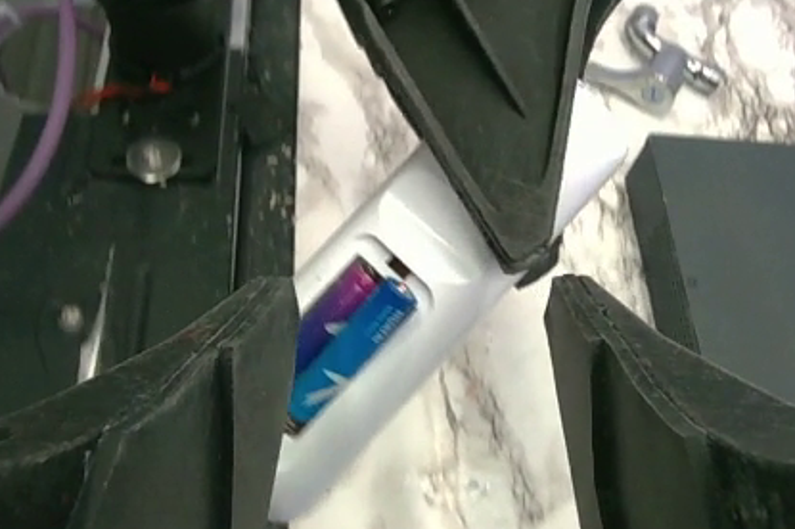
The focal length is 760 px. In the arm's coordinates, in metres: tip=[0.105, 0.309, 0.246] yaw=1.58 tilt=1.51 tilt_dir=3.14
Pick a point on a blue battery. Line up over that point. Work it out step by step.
Blue battery: pixel (386, 309)
Where the gripper would land: (392, 396)
Error right in the image ≈ -0.004 m
Error up in the image ≈ 0.016 m
Image right, in the arm's axes = (cos(yaw), sin(yaw)) = (cos(1.58), sin(1.58)) = (-0.009, 1.000)
Image up, in the arm's axes = (-sin(yaw), cos(yaw)) = (-1.000, -0.009)
Move = error right × image right + error up × image up = -0.004 × (-0.009, 1.000) + 0.016 × (-1.000, -0.009) = (-0.016, -0.004) m
Goal = tip + move = (0.105, 0.309) + (-0.016, -0.004) = (0.089, 0.305) m
Distance to move = √((-0.016)² + (-0.004)²) = 0.016 m
Lined up already (within 0.02 m)? 0.016 < 0.02, so yes
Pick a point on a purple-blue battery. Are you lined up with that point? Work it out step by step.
Purple-blue battery: pixel (357, 284)
Where the gripper would land: (392, 396)
Error right in the image ≈ -0.011 m
Error up in the image ≈ 0.024 m
Image right, in the arm's axes = (cos(yaw), sin(yaw)) = (cos(1.58), sin(1.58)) = (-0.009, 1.000)
Image up, in the arm's axes = (-sin(yaw), cos(yaw)) = (-1.000, -0.009)
Move = error right × image right + error up × image up = -0.011 × (-0.009, 1.000) + 0.024 × (-1.000, -0.009) = (-0.024, -0.011) m
Goal = tip + move = (0.105, 0.309) + (-0.024, -0.011) = (0.081, 0.298) m
Distance to move = √((-0.024)² + (-0.011)²) = 0.026 m
Lined up (within 0.02 m)? 0.026 ≥ 0.02, so no
